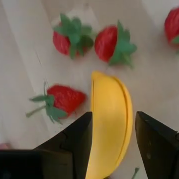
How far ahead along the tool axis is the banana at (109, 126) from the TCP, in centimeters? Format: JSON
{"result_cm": 1.0}
